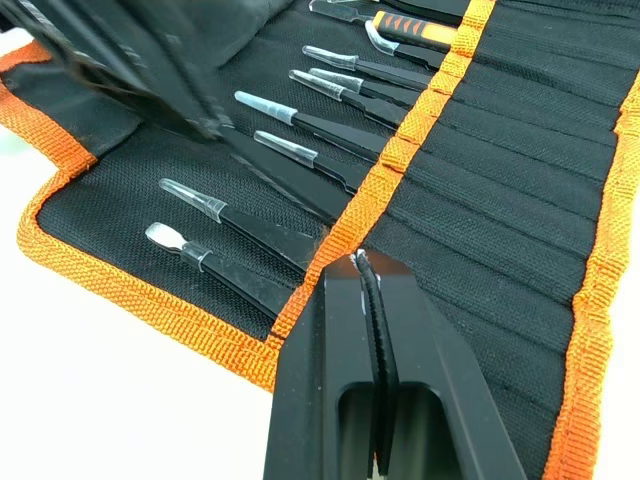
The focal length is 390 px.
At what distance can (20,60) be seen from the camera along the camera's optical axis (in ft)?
0.497

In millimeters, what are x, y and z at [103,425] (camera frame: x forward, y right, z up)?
(98, -54, -48)

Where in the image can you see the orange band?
(419, 121)

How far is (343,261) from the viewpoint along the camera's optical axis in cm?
9.0

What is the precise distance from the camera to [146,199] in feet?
0.431

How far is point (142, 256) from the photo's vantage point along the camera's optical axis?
12.1cm

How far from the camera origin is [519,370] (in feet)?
0.313

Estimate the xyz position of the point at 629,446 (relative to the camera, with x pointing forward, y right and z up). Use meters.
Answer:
(0.086, 0.069, -0.047)

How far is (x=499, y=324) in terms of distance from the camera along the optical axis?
102 mm

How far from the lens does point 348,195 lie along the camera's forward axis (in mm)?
130

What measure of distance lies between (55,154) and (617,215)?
186 millimetres

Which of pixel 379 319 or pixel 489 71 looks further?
pixel 489 71

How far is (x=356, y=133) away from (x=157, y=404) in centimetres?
10.7

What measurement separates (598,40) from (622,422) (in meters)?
0.161

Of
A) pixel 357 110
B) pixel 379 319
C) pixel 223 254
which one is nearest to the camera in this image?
pixel 379 319

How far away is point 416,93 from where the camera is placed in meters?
0.159

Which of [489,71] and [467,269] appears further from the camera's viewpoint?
[489,71]

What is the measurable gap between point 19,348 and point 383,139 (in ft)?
0.425
